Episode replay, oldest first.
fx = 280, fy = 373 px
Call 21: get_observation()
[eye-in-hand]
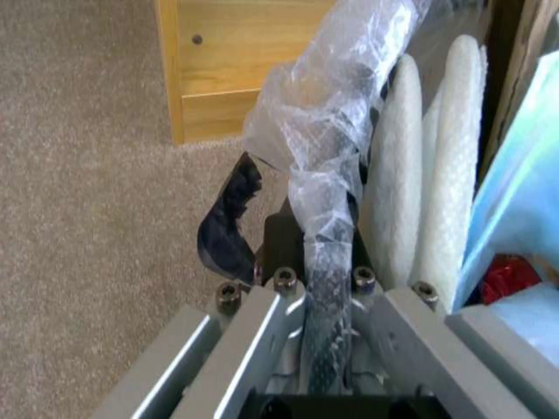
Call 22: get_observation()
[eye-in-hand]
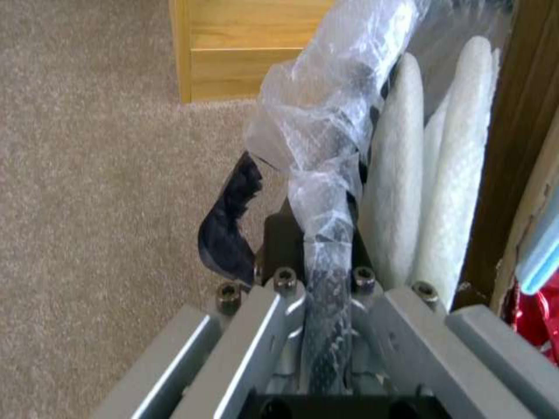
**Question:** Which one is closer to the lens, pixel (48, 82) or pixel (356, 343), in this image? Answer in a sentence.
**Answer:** Pixel (356, 343) is in front.

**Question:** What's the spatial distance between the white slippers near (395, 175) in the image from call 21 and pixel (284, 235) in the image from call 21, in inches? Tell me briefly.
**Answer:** approx 1.9in

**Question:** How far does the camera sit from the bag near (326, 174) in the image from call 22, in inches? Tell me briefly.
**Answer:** Around 4.3in.

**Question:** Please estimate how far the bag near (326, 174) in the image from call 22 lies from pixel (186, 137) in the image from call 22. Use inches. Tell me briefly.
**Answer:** Roughly 14.9in.

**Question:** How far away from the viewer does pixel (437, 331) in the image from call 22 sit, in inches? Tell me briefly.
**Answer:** Looks like 2.9in.

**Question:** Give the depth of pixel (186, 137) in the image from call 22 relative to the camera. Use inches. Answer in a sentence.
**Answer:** Its depth is about 17.4in.

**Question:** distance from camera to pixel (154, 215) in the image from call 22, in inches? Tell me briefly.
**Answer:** 15.8in or so.

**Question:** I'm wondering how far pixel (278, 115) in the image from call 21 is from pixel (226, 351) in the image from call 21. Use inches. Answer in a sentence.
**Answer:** The distance is about 3.0in.

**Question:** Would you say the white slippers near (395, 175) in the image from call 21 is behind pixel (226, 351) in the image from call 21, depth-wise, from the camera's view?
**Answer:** yes

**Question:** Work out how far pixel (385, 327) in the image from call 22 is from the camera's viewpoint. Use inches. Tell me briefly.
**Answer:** 3.4in, roughly.

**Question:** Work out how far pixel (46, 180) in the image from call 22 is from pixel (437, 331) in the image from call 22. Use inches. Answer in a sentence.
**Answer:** That's roughly 18.5in.

